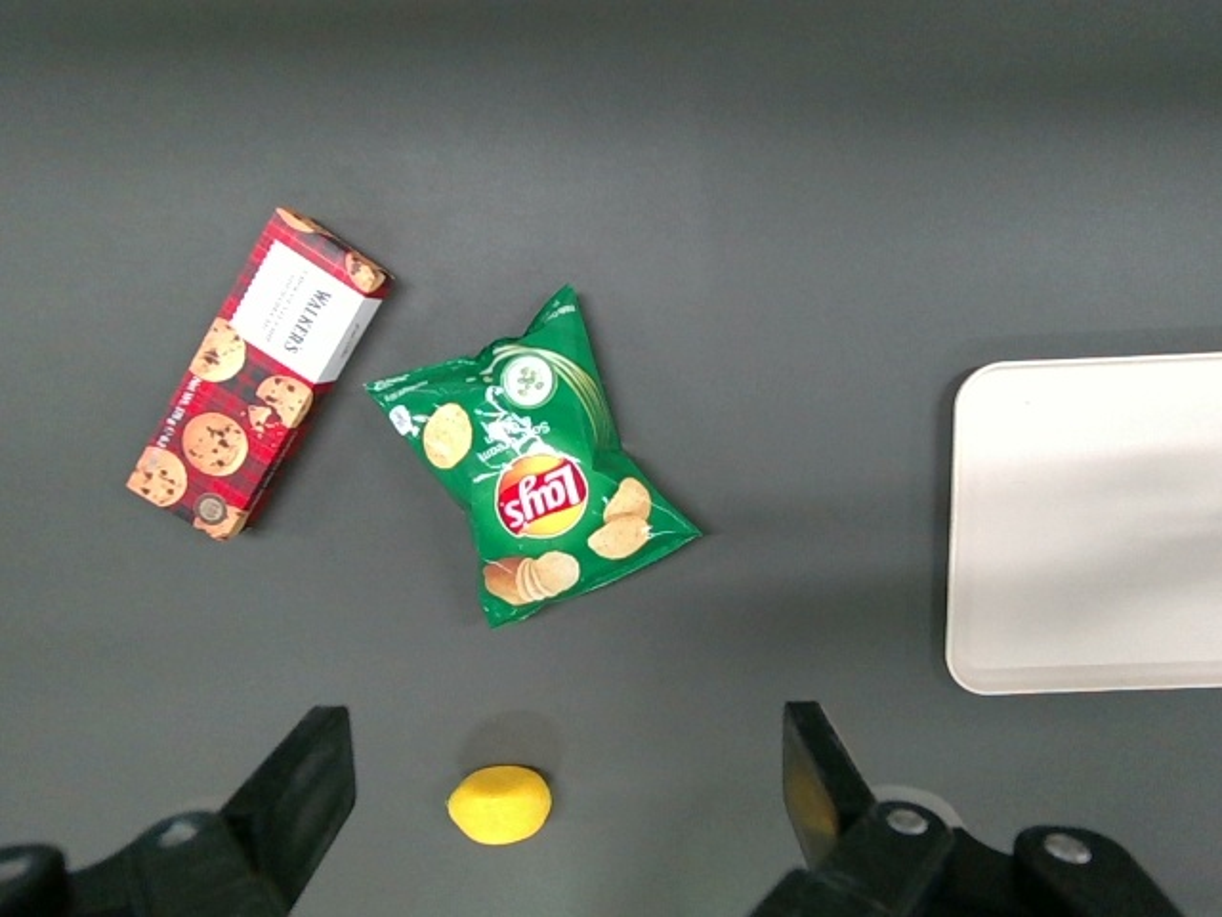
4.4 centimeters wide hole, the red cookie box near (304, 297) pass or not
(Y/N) N
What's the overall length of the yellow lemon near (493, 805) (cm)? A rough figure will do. Around 8 centimeters, longest side.
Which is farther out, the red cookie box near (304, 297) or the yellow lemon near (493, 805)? The yellow lemon is the more distant one.
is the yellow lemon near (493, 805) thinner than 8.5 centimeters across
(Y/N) Y
